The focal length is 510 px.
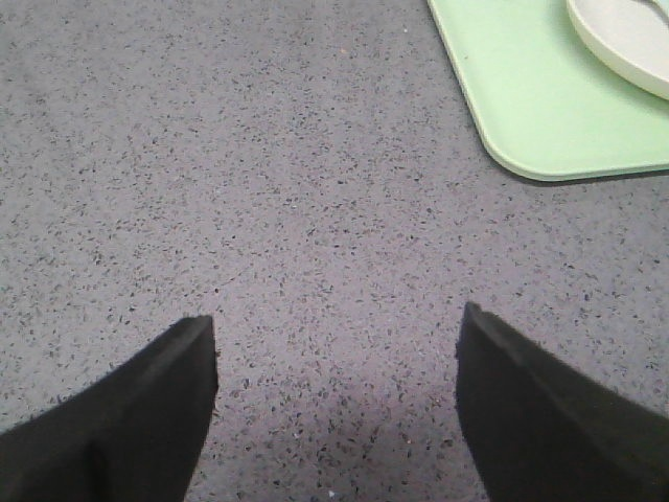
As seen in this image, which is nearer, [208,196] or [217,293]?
[217,293]

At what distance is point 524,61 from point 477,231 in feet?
0.489

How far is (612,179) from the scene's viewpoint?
299 mm

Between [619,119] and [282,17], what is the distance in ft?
0.796

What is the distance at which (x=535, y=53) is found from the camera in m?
0.359

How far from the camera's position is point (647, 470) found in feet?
0.197

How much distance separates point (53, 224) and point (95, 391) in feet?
0.763

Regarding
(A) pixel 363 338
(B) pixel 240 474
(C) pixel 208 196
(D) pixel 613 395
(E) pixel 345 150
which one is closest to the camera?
(D) pixel 613 395

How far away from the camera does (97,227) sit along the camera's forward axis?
279 mm

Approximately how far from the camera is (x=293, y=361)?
23.7cm

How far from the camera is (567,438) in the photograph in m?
0.073

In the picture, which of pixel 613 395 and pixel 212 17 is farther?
pixel 212 17

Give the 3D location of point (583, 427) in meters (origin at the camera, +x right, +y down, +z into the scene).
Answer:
(0.034, 0.027, 0.070)

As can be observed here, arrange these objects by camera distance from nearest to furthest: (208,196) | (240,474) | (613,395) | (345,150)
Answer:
1. (613,395)
2. (240,474)
3. (208,196)
4. (345,150)

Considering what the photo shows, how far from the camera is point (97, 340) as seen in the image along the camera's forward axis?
0.243 meters

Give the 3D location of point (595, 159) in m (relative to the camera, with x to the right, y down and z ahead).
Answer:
(0.153, -0.040, 0.305)

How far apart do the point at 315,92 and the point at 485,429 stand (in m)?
0.276

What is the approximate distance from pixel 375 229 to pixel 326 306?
53 mm

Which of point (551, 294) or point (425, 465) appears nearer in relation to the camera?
point (425, 465)

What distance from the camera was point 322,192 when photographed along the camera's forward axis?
0.293m

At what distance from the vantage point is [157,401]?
0.084 metres

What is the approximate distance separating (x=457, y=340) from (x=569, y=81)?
208 mm

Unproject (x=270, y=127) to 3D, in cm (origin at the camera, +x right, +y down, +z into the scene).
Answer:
(-4.1, -6.3, 32.2)
